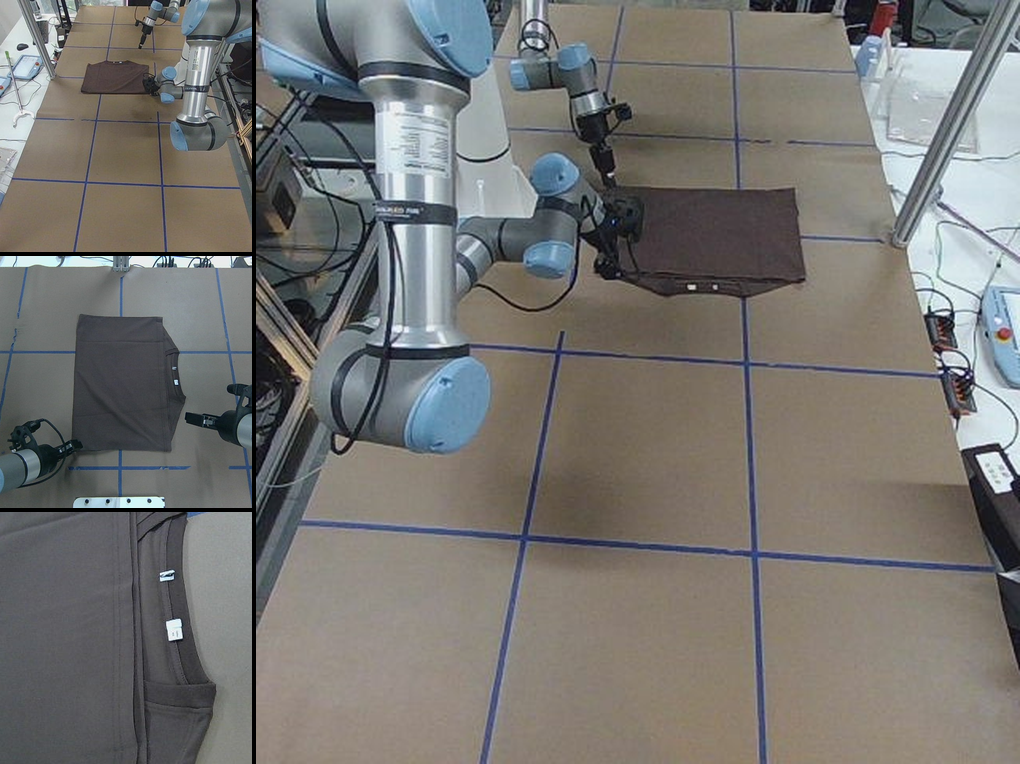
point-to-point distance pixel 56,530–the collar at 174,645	20 centimetres
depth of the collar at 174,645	30 centimetres
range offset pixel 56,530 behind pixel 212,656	12 centimetres
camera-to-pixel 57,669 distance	34 centimetres
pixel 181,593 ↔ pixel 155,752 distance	14 centimetres
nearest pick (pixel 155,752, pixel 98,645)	pixel 155,752
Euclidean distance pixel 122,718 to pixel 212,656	9 centimetres
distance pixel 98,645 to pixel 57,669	5 centimetres
